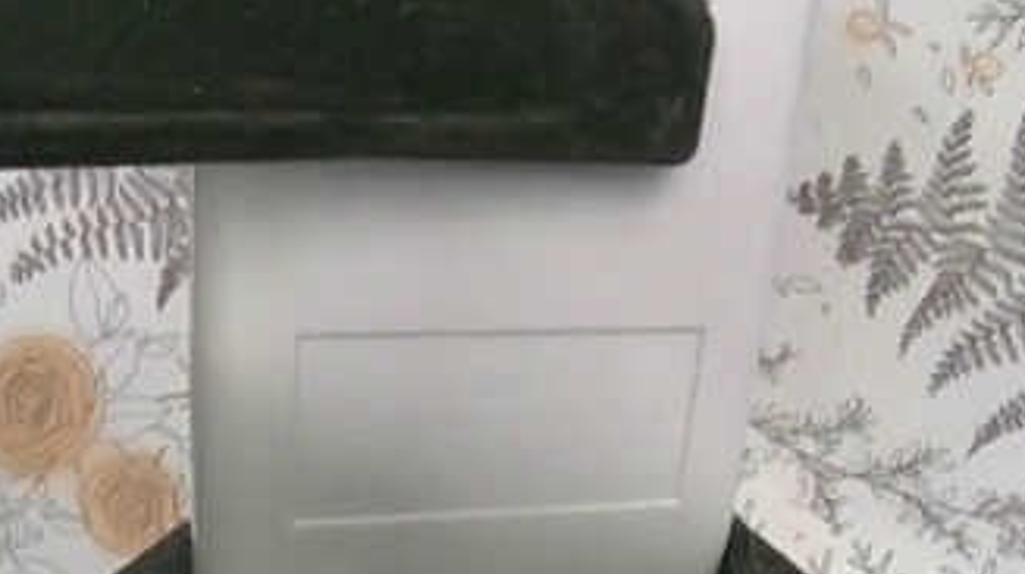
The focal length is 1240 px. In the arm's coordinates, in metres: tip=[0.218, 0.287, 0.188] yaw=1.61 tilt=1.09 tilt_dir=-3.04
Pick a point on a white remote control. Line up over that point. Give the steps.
White remote control: pixel (474, 374)
Going straight down, the gripper lands at: (459, 545)
Gap right in the picture ≈ 0.007 m
Gap up in the picture ≈ 0.012 m
Picture right, in the arm's axes = (cos(yaw), sin(yaw)) = (cos(1.61), sin(1.61)) = (-0.039, 0.999)
Picture up, in the arm's axes = (-sin(yaw), cos(yaw)) = (-0.999, -0.039)
Move = gap right × picture right + gap up × picture up = 0.007 × (-0.039, 0.999) + 0.012 × (-0.999, -0.039) = (-0.012, 0.007) m
Goal = tip + move = (0.218, 0.287) + (-0.012, 0.007) = (0.206, 0.294) m
Length of the move = √((-0.012)² + 0.007²) = 0.014 m
Lined up already (within 0.02 m)? 0.014 < 0.02, so yes
